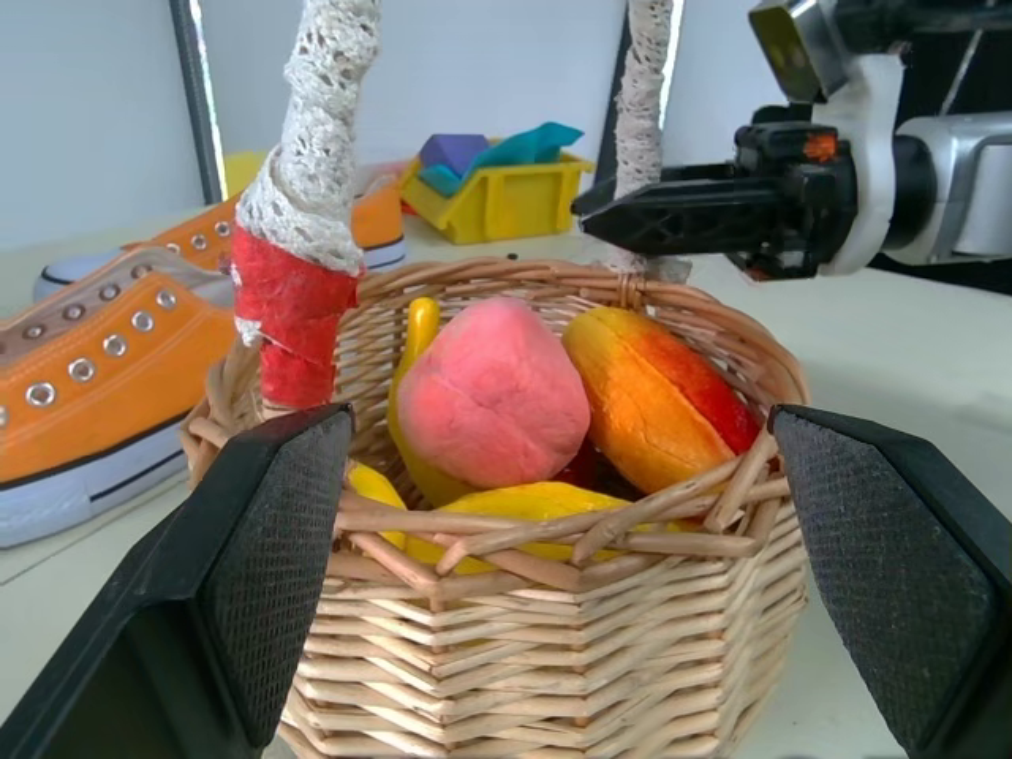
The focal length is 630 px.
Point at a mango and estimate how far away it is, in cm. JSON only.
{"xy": [669, 419], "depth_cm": 21.4}
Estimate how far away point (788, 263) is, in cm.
24.1
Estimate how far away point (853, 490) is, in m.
0.08
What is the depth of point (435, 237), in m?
0.68
